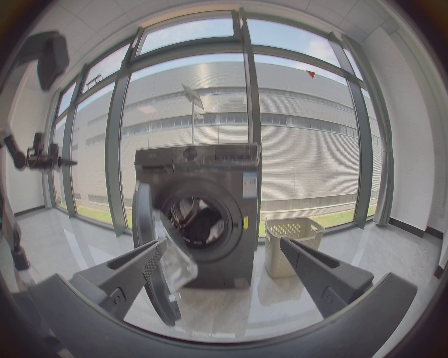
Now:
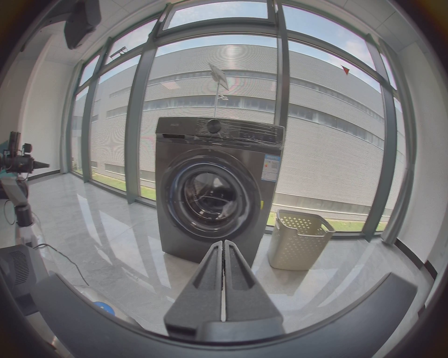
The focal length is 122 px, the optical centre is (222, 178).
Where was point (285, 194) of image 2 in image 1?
[273, 200]
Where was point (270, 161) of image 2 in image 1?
[248, 179]
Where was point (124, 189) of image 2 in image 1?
[110, 222]
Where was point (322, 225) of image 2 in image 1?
[311, 226]
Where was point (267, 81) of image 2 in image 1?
[240, 95]
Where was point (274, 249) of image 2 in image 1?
[269, 259]
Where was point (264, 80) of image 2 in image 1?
[236, 94]
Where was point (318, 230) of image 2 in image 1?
[309, 231]
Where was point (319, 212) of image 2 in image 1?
[309, 211]
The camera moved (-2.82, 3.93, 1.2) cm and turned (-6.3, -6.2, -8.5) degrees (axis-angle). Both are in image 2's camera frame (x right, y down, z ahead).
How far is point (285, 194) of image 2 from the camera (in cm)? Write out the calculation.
Same point in image 1: (273, 200)
Lens distortion: too large to triangulate
Depth by eye: about 102.5 cm
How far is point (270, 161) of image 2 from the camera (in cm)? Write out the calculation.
Same point in image 1: (248, 179)
Lens distortion: small
Corrected for the turn = (248, 179) rotated by (6.3, 6.2, 8.5) degrees = (263, 170)
Parallax in y = 170 - 161 = 9 px, too small to triangulate
Depth by eye: about 48.9 cm
